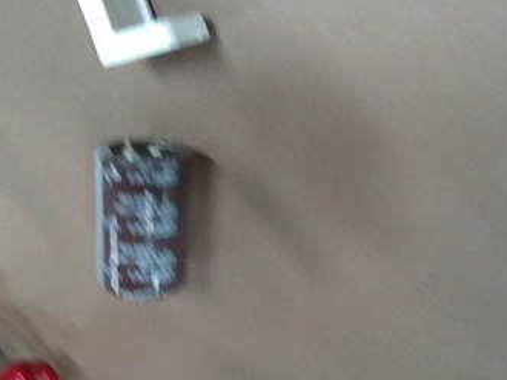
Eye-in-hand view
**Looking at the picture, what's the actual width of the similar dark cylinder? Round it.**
0.03 metres

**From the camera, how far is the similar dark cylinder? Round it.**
0.18 metres

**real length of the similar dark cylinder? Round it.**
0.05 metres

